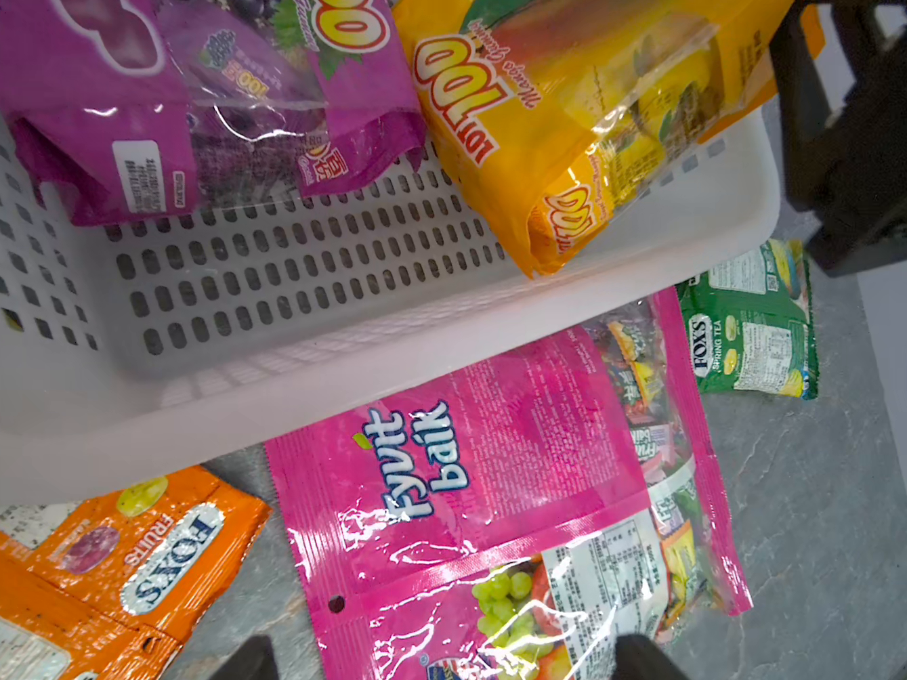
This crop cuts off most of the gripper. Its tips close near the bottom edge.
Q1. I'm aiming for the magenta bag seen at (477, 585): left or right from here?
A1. right

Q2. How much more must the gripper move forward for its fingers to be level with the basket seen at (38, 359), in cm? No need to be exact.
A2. 6 cm

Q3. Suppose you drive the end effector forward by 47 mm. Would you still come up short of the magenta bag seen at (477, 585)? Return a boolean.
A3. true

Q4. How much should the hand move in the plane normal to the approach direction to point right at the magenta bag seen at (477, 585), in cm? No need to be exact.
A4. right: 2 cm / down: 9 cm

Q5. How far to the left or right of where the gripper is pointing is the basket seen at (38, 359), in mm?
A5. left: 117 mm

